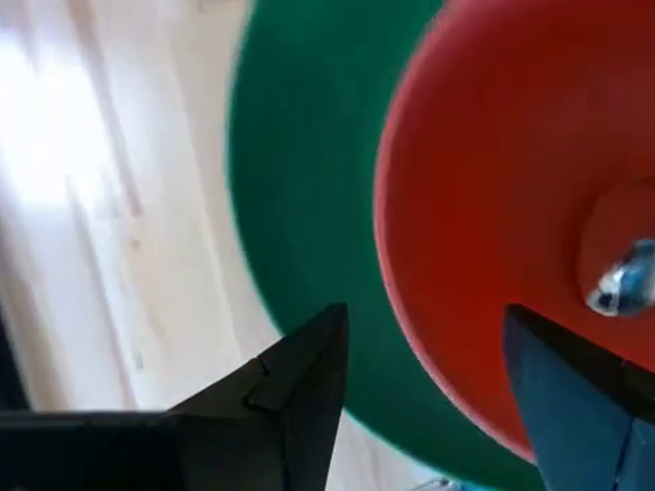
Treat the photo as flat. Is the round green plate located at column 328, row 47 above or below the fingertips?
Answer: The round green plate located at column 328, row 47 appears above the fingertips in the photo.
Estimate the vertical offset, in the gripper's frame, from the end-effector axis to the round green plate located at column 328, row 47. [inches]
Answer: Move the gripper 2.8 in up.
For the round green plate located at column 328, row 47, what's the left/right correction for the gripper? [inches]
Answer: Best guess: 1.5 in left.
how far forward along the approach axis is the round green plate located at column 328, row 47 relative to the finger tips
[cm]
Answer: Around 10.5 cm to go.
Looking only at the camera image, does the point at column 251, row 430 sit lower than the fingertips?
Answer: Yes.
